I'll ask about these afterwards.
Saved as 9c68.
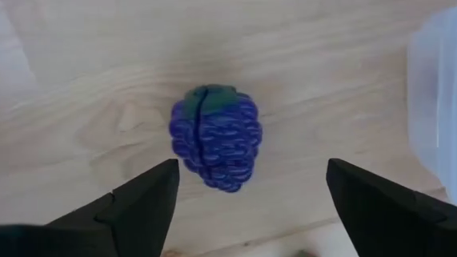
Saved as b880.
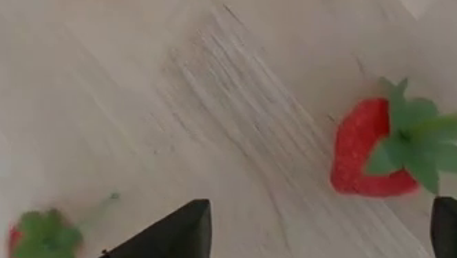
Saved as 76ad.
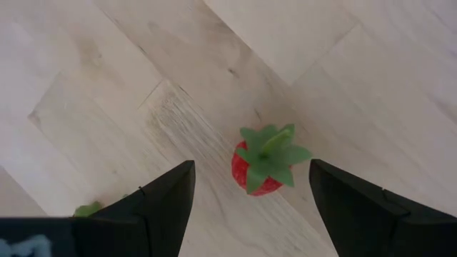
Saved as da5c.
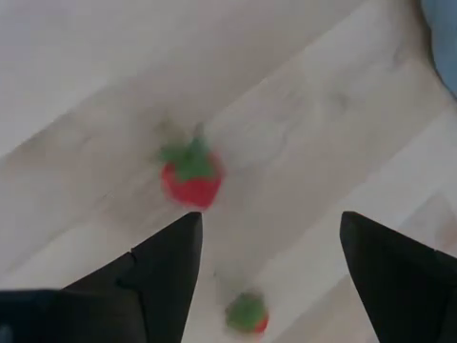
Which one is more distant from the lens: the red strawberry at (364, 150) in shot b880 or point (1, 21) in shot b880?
Point (1, 21) in shot b880.

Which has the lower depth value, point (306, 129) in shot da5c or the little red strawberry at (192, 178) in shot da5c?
The little red strawberry at (192, 178) in shot da5c.

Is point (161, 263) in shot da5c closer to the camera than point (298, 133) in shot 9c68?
Yes.

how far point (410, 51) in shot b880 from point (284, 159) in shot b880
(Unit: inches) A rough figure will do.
2 in.

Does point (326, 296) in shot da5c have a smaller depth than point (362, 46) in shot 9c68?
No.

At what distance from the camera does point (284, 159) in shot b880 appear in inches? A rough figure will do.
6 in.

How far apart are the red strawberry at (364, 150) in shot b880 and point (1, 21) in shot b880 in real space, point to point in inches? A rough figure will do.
6 in.

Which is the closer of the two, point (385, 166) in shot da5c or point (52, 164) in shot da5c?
Point (52, 164) in shot da5c.

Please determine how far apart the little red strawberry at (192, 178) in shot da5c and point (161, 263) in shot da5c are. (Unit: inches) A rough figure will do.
3 in.

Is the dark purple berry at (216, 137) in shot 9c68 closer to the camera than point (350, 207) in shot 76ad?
No.

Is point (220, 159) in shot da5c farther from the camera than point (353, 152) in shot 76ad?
Yes.

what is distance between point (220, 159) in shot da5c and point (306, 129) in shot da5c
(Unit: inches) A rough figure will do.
2 in.

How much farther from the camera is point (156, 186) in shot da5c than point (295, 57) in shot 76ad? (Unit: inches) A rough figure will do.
2 in.

